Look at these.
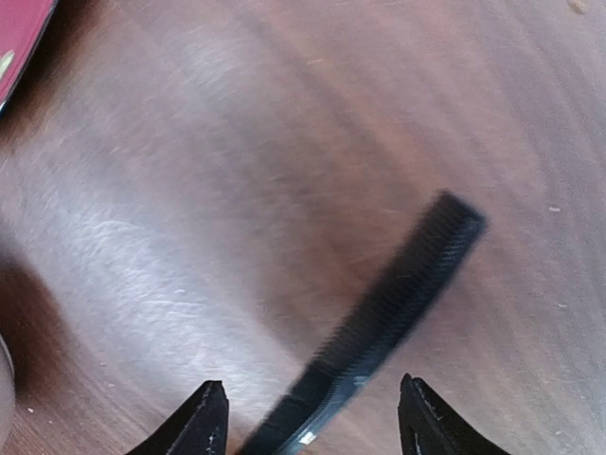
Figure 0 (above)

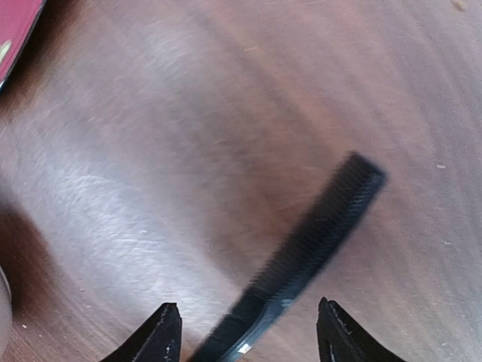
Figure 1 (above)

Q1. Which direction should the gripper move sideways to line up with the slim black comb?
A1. right

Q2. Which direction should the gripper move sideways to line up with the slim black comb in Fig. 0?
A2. right

